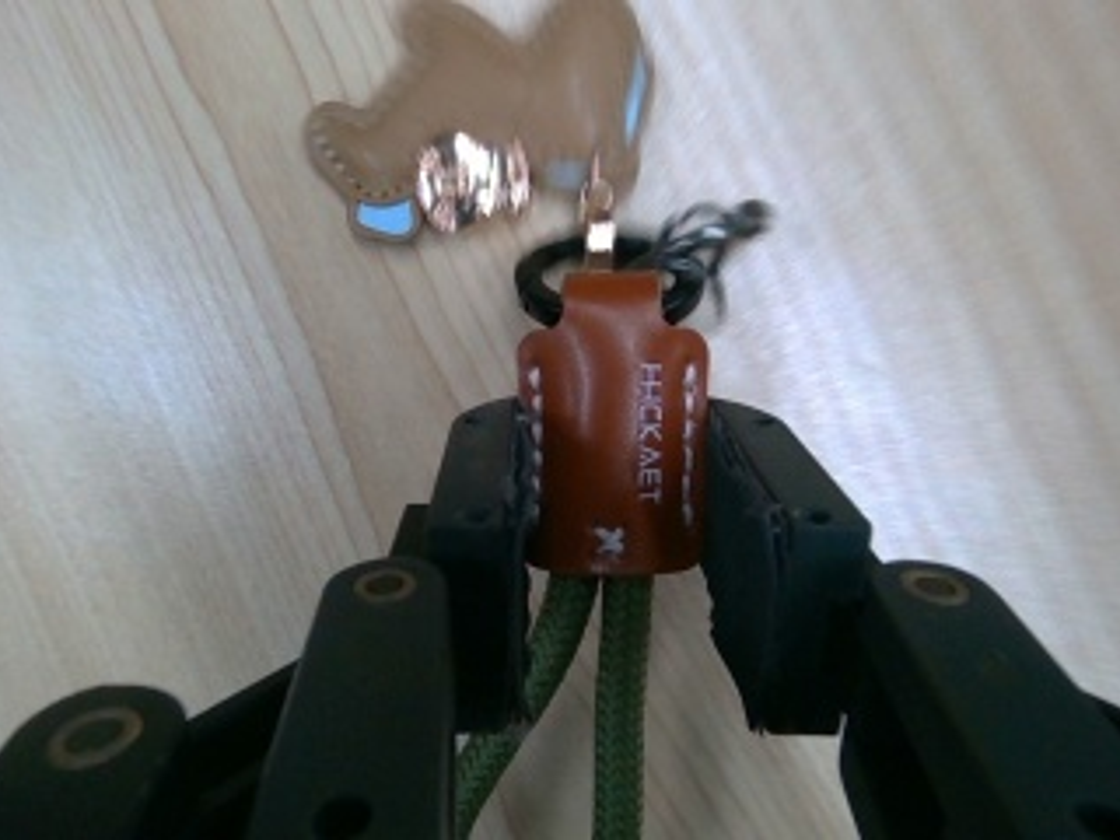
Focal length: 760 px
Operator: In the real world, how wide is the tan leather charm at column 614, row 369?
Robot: 2.0 cm
